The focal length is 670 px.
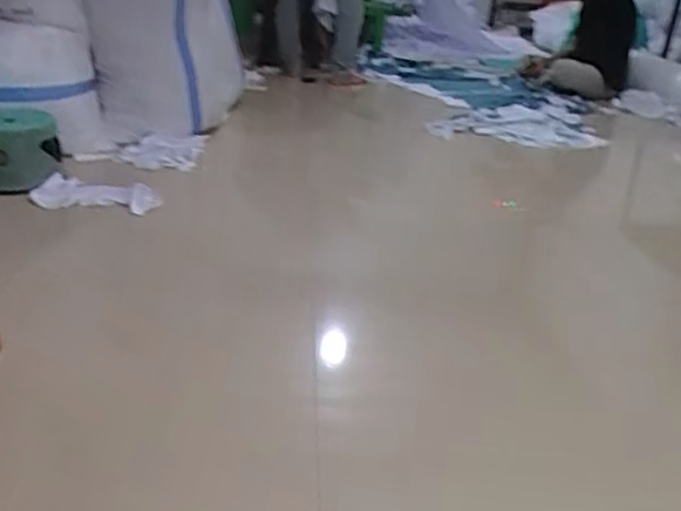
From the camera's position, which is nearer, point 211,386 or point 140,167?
point 211,386

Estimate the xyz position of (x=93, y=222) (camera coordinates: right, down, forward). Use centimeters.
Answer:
(-57.7, -7.8, 156.9)

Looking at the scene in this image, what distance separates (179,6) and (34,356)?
0.977 meters

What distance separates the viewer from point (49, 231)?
1540mm

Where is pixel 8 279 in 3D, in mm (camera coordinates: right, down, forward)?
(-677, 49, 1376)

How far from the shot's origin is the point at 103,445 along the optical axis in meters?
1.176

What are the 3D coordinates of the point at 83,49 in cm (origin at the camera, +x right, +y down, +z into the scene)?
(-68.6, -55.0, 179.9)

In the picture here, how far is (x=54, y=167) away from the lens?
1.673 m

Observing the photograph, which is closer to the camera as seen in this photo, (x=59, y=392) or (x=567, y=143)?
(x=59, y=392)

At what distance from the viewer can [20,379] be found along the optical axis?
124.0cm

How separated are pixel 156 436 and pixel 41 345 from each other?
294 mm

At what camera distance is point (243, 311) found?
1550 millimetres

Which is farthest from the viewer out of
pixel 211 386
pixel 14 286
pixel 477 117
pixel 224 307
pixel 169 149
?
pixel 477 117

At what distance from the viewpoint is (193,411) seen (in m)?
1.193

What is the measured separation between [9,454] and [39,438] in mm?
54

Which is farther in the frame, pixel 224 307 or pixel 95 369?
pixel 224 307

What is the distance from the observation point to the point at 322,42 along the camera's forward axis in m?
2.674

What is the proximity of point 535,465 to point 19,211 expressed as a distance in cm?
139.0

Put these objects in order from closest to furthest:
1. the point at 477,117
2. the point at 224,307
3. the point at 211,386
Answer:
the point at 211,386 → the point at 224,307 → the point at 477,117

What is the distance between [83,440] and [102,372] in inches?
4.94

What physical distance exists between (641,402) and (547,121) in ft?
5.379

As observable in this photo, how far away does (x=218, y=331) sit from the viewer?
1513 millimetres

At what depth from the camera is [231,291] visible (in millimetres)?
1533
